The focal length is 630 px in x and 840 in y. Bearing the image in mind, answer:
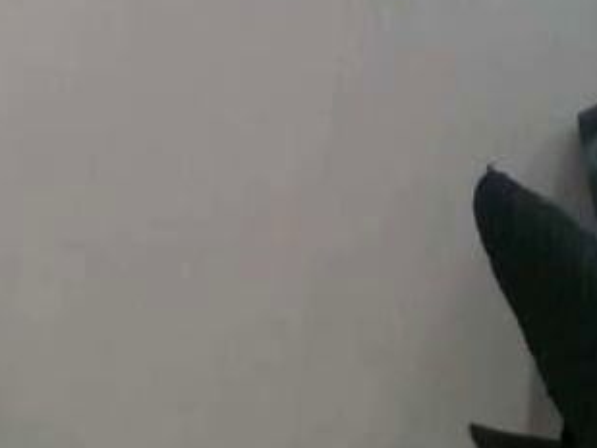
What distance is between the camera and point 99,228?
0.45 meters

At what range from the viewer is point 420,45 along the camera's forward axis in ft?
1.41

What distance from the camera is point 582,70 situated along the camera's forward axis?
433 millimetres

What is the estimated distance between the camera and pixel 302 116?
17.29 inches

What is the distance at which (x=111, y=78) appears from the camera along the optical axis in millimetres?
436

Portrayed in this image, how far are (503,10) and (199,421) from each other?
299mm

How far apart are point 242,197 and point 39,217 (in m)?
0.16

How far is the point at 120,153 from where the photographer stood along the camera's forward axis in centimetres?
44.4

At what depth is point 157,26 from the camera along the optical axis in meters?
0.43

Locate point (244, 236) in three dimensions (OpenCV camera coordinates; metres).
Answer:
(-0.039, 0.007, 0.453)

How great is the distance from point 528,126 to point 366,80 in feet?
0.34

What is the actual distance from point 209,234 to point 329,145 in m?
0.10

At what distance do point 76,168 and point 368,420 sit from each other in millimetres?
252

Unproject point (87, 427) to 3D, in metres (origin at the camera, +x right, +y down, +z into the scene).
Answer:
(-0.165, 0.121, 0.478)

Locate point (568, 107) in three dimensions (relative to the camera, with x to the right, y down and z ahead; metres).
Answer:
(0.168, -0.056, 0.437)

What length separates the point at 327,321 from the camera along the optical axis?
462mm

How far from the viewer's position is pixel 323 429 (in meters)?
0.47

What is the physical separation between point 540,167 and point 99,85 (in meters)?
0.30
